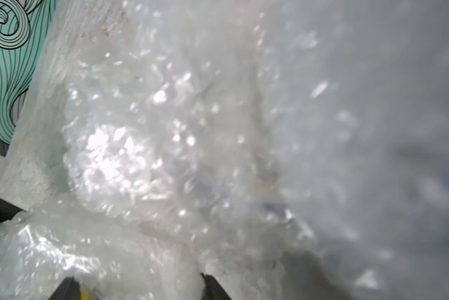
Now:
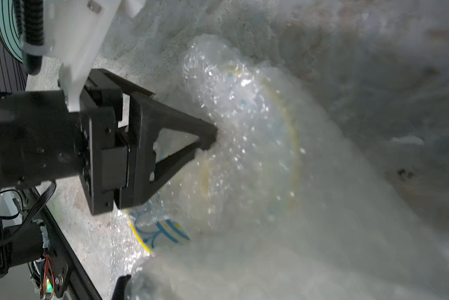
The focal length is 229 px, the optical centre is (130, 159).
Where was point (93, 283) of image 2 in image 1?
out of view
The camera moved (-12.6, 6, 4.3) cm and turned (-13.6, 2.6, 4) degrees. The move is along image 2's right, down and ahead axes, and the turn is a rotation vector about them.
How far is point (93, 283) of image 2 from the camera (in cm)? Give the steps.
In image 1: out of view, so can't triangulate
Estimated depth ≈ 31.0 cm
